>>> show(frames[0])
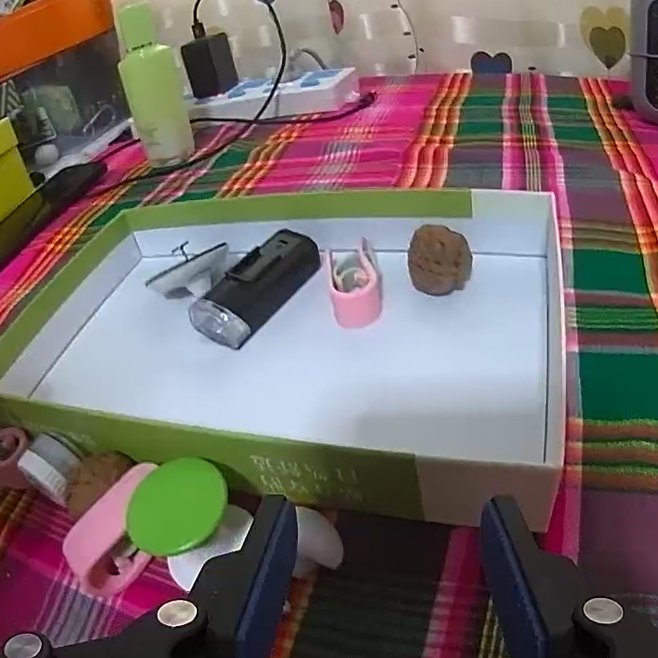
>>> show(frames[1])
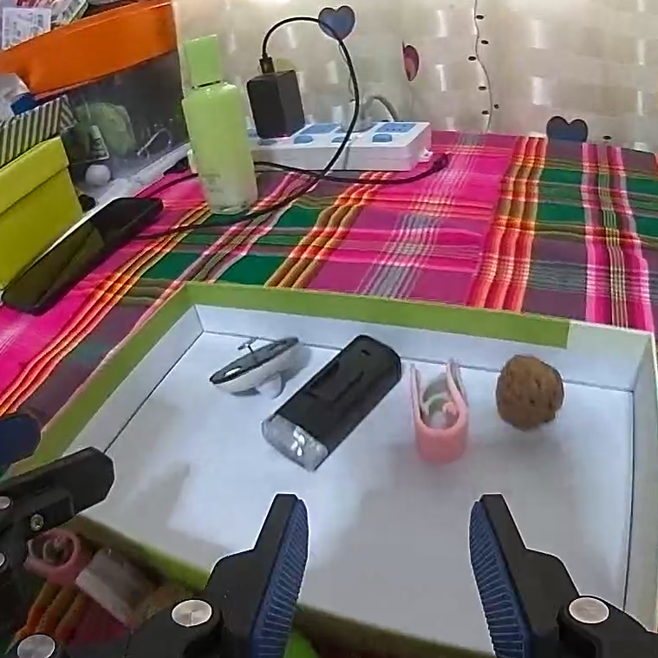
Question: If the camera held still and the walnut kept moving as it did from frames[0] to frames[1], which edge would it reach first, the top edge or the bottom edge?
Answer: The bottom edge.

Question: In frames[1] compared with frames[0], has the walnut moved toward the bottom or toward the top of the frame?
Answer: Toward the bottom.

